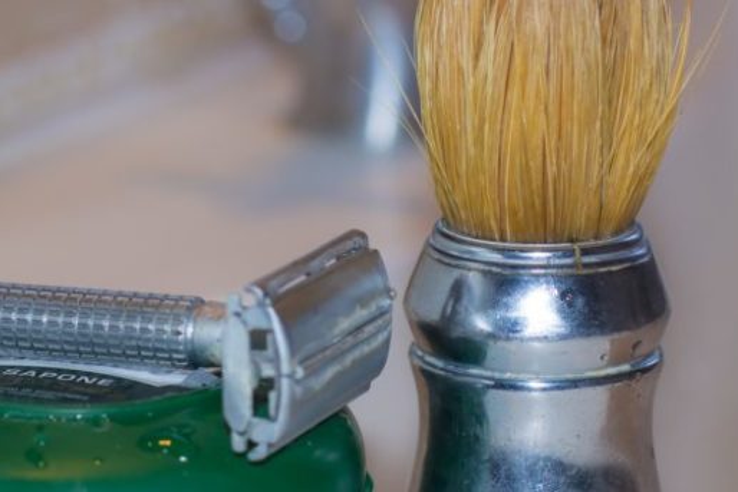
In camera coordinates, the safety razor at 239,334 has a depth of 0.426 meters.
The distance between the lens and the razor head at 303,343 is 0.424 meters.
